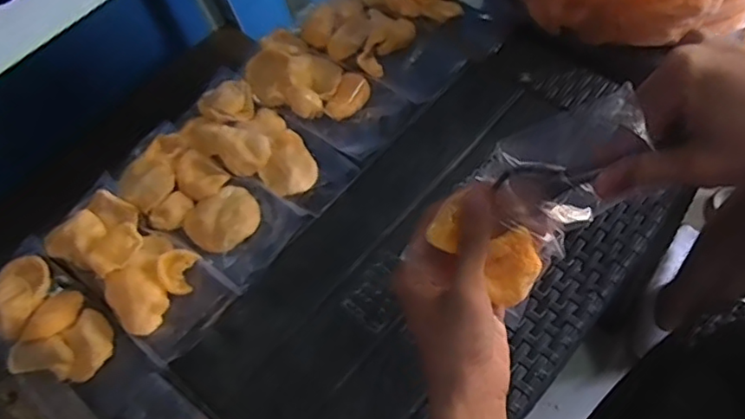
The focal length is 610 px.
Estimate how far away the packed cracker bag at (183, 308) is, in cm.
54.0
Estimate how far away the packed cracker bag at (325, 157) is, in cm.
59.3
